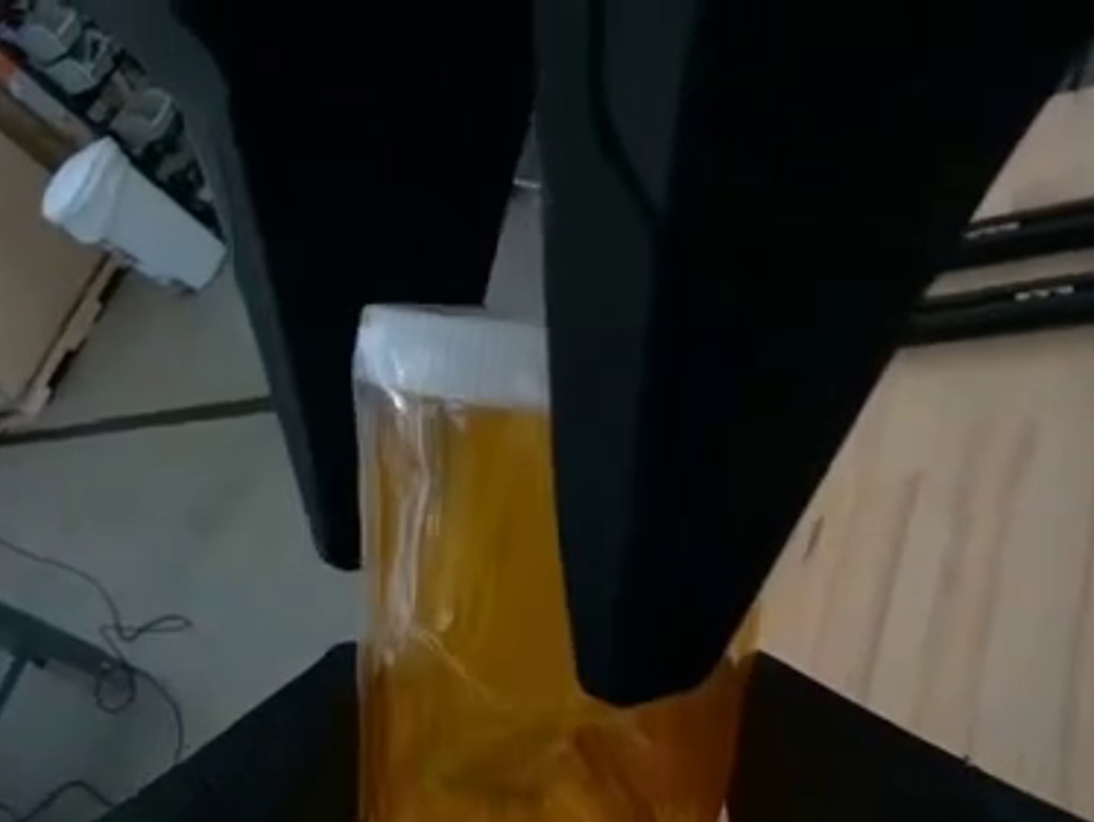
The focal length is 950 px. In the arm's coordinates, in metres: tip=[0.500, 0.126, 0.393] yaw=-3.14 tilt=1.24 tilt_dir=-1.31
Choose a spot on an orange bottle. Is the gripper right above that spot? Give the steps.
Orange bottle: pixel (466, 703)
Where the gripper would land: (558, 699)
Offset right in the image ≈ 0.003 m
Offset up in the image ≈ -0.014 m
Image right, in the arm's axes = (cos(yaw), sin(yaw)) = (cos(-3.14), sin(-3.14)) = (-1.000, -0.002)
Image up, in the arm's axes = (-sin(yaw), cos(yaw)) = (0.002, -1.000)
Move = offset right × image right + offset up × image up = 0.003 × (-1.000, -0.002) + (-0.014) × (0.002, -1.000) = (-0.003, 0.014) m
Target = tip + move = (0.500, 0.126) + (-0.003, 0.014) = (0.497, 0.140) m
Distance to move = √((-0.003)² + 0.014²) = 0.014 m
Lined up (within 0.02 m)? 0.014 < 0.02, so yes
